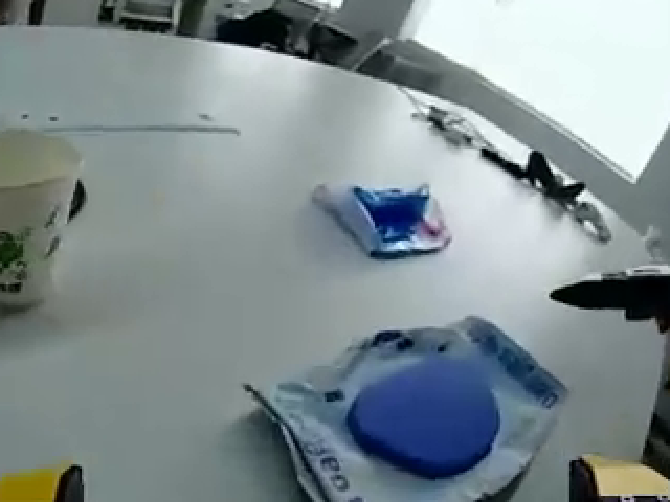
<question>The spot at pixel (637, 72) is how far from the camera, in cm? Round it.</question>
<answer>The spot at pixel (637, 72) sits about 177 centimeters away.</answer>
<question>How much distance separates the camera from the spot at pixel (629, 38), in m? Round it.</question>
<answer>That's 1.76 meters.</answer>
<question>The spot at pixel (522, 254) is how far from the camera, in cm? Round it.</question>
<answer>58 centimeters.</answer>
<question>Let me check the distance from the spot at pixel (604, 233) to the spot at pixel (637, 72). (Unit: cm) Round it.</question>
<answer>It's about 150 centimeters.</answer>
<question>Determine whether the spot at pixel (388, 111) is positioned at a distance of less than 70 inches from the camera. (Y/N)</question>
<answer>Y</answer>
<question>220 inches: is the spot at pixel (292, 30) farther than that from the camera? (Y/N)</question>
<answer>N</answer>
